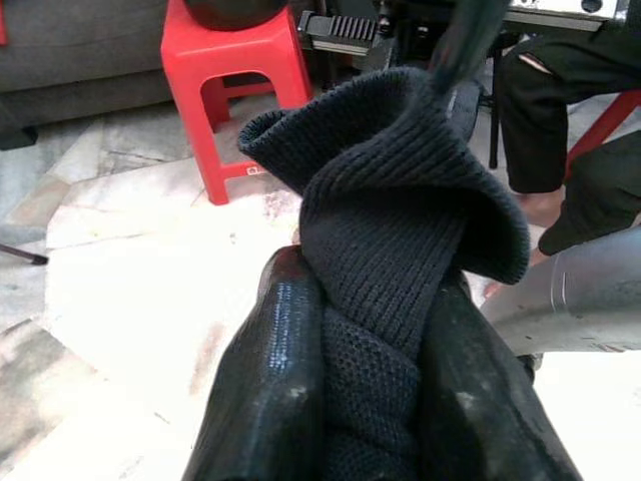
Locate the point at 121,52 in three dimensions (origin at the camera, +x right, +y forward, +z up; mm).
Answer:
(-533, 1049, 489)

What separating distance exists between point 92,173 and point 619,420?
1.398 m

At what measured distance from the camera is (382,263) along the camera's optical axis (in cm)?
6.6

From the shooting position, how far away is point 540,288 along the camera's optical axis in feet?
1.090

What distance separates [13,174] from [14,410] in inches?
27.39

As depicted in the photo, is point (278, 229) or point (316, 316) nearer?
point (316, 316)

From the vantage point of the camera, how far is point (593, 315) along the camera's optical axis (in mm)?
289

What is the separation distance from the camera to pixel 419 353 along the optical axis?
0.064 metres

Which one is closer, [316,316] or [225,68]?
[316,316]

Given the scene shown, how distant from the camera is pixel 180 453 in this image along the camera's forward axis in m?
0.772

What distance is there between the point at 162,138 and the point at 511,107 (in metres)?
0.965

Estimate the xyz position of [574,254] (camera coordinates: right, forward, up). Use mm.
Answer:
(192, 309, -11)

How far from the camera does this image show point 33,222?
3.530 ft

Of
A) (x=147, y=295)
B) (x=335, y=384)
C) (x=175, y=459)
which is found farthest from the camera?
(x=147, y=295)

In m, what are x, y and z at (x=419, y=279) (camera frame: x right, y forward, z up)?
(0.015, 0.066, -0.006)

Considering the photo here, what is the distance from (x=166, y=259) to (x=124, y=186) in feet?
0.947

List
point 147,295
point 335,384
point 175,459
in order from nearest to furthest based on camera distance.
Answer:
point 335,384
point 175,459
point 147,295

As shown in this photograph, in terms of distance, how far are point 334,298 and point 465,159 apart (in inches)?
1.18

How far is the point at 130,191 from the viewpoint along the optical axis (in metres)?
1.116

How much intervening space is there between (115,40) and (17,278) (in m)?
0.644

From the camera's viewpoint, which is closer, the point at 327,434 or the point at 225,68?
the point at 327,434

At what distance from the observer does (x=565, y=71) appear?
2.219 feet

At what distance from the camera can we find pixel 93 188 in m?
1.127
